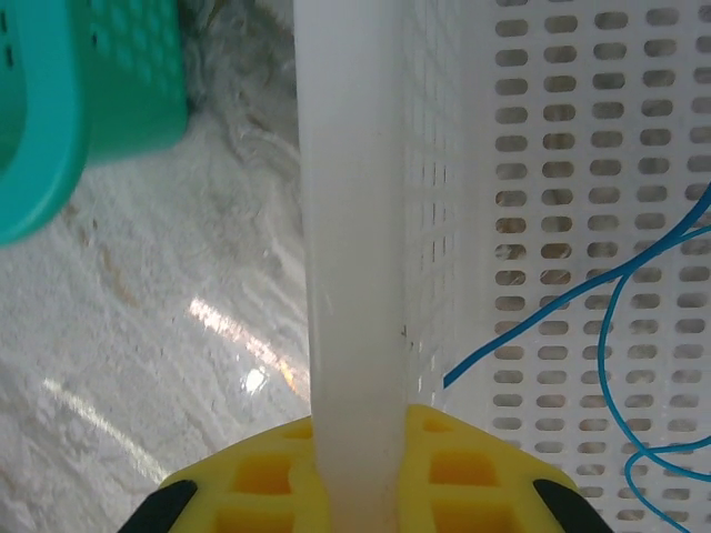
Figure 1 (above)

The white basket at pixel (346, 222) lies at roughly sixty-two millimetres from the camera.
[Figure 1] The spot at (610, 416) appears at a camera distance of one hundred seventy-five millimetres.
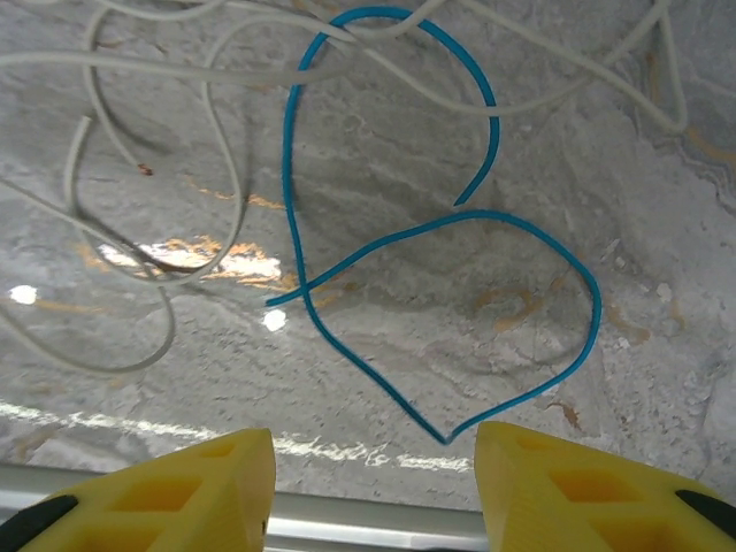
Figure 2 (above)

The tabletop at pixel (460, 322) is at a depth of one hundred twenty-five millimetres.
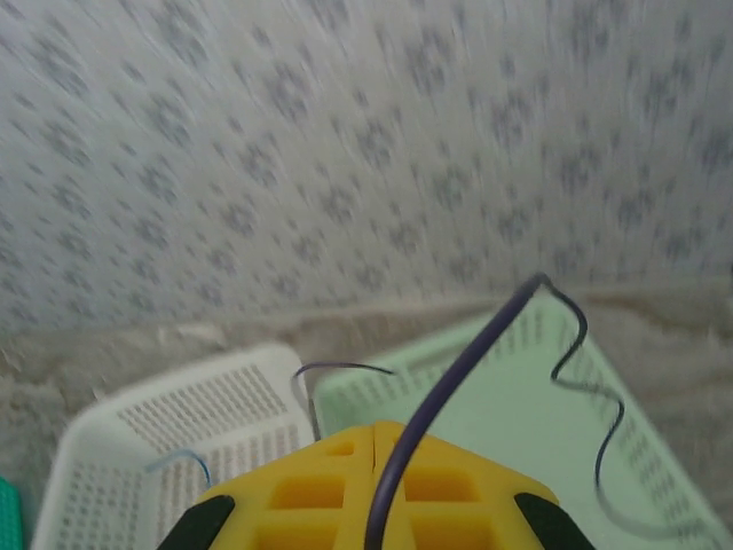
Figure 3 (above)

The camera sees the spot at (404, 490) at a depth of sixty-seven millimetres.
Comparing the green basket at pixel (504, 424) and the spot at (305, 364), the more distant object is the spot at (305, 364).
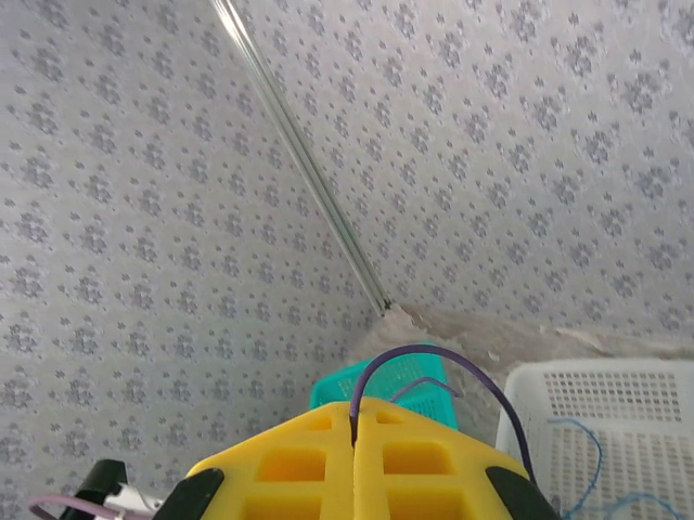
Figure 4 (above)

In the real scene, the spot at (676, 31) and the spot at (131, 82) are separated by eight hundred six millimetres, point to point.
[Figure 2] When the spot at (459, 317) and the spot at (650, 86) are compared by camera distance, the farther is the spot at (459, 317).
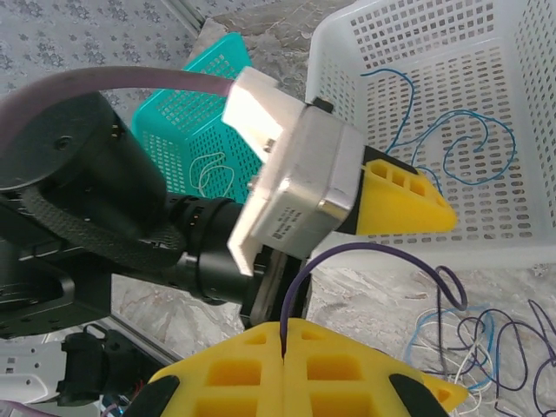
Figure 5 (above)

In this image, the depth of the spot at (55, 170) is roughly one hundred eighteen millimetres.
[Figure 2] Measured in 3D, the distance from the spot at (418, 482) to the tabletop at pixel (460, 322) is sixty-one millimetres.
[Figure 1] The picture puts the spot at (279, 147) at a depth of one hundred eighty-seven millimetres.
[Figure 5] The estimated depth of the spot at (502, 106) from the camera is three hundred ninety-six millimetres.
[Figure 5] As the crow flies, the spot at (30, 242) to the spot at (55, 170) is sixty-five millimetres.
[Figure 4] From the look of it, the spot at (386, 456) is seventy-one millimetres from the camera.
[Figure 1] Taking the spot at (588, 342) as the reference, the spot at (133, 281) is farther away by thirty-eight millimetres.
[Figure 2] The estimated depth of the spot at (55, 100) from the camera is one hundred eight millimetres.
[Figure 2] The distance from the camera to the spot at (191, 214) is one hundred seventeen millimetres.
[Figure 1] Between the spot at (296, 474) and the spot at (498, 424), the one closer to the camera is the spot at (296, 474).
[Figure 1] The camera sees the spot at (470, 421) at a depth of one hundred eighty-three millimetres.
